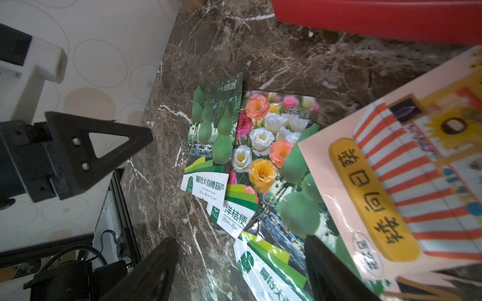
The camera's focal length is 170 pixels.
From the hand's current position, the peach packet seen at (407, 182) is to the right.
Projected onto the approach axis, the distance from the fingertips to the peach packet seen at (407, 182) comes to 1.4 in.
